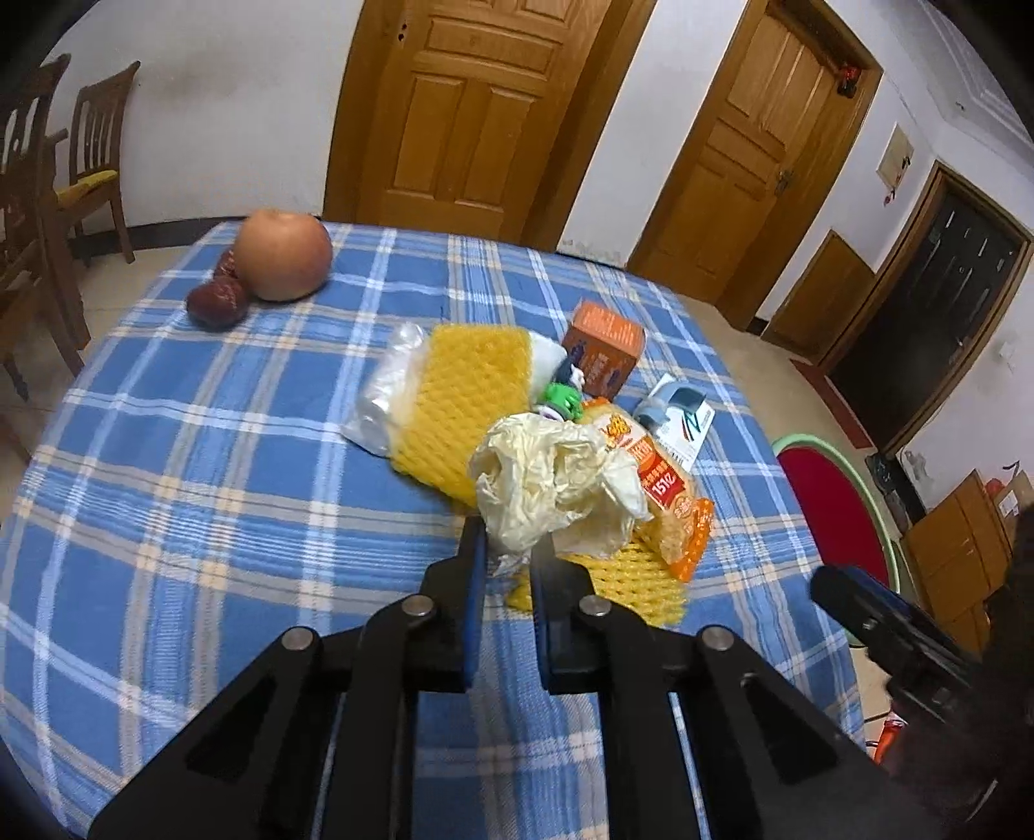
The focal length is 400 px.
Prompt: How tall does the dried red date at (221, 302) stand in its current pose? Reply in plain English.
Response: The dried red date at (221, 302) stands 27 millimeters high.

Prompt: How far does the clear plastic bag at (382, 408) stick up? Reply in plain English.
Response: The clear plastic bag at (382, 408) stands 34 millimeters high.

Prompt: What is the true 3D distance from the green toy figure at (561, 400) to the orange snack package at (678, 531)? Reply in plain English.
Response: The 3D distance between the green toy figure at (561, 400) and the orange snack package at (678, 531) comes to 84 millimeters.

